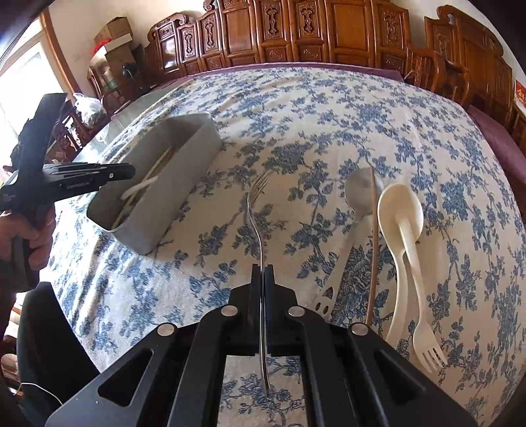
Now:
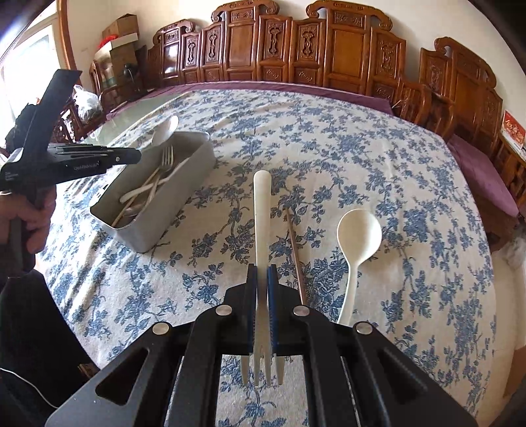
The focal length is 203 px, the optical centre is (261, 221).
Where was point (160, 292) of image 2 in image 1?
[165, 300]
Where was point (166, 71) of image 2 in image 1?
[166, 66]
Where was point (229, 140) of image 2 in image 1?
[235, 120]
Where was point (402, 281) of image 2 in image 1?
[448, 269]
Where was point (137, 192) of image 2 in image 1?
[138, 188]
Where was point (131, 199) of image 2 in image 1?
[131, 196]
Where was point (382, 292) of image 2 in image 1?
[427, 284]
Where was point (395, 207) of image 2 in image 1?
[431, 180]
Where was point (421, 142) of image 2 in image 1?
[442, 110]
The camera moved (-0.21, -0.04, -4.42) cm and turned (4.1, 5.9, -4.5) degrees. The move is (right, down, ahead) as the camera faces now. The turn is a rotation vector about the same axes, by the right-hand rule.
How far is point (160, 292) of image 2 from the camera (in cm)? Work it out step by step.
In image 1: (165, 300)
Lens distortion: too large to triangulate
Depth ≈ 19.8 cm
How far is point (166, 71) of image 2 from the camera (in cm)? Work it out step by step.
In image 1: (166, 66)
Lens distortion: too large to triangulate
Depth ≈ 129.5 cm
